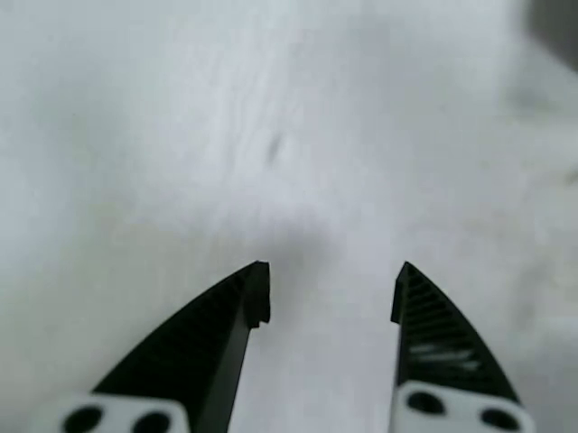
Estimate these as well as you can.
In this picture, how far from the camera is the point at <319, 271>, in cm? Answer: 16.2
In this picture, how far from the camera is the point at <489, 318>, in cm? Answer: 15.2
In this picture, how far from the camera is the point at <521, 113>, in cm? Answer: 17.2
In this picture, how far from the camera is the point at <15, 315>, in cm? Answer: 16.7
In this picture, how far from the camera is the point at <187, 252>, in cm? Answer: 16.8
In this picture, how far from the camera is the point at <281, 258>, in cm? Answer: 16.4
